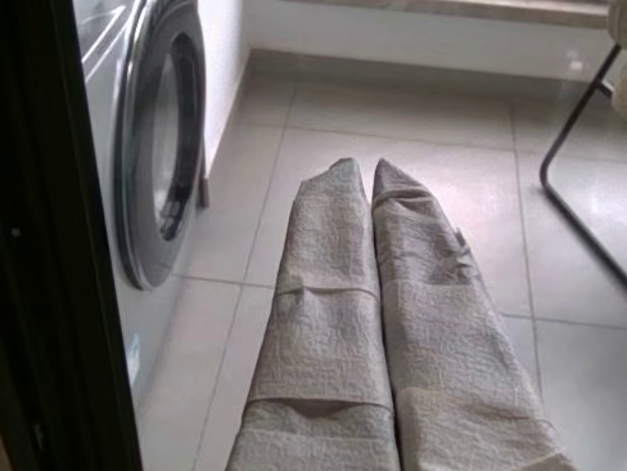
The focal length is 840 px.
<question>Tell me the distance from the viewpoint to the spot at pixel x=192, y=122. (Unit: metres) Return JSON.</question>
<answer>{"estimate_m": 1.383}</answer>
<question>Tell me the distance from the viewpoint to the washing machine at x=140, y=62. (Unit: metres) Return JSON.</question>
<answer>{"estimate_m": 1.050}</answer>
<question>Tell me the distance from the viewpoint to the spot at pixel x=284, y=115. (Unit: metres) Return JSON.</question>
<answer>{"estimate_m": 2.027}</answer>
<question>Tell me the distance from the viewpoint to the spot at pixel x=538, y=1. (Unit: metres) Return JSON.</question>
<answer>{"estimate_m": 1.974}</answer>
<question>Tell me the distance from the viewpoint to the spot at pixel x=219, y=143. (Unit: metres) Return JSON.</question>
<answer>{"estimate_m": 1.836}</answer>
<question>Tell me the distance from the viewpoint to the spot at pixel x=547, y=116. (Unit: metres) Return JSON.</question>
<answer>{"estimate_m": 2.070}</answer>
